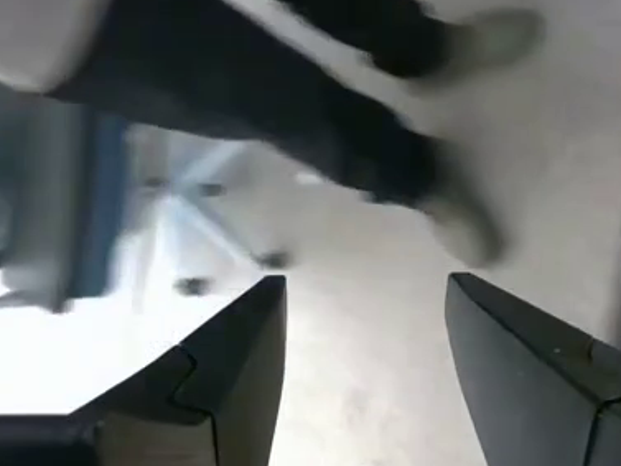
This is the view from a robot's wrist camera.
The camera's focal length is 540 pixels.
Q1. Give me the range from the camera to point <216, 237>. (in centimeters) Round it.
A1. approximately 164 centimeters

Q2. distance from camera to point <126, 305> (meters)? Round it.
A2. approximately 2.12 meters

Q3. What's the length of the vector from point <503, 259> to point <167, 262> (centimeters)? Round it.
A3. approximately 123 centimeters

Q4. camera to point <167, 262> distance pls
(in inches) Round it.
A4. approximately 75 inches

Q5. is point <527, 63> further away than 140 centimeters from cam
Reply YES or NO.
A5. NO

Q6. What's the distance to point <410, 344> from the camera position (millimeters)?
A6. approximately 1267 millimeters

